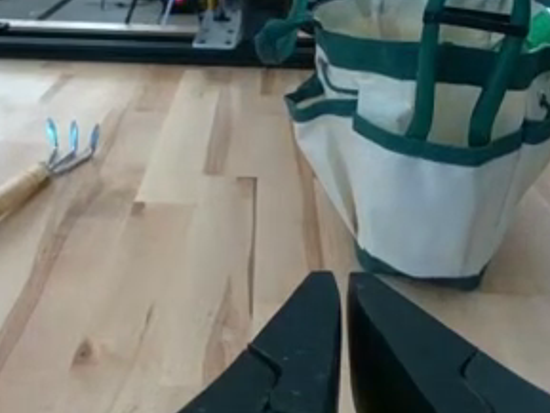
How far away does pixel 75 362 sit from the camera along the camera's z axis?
26.1 centimetres

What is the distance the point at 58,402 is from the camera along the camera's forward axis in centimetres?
24.5

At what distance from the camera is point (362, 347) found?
0.090 meters

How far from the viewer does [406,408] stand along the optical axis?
0.234 ft

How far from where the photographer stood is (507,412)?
0.060 meters

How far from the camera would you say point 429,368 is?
0.229 feet
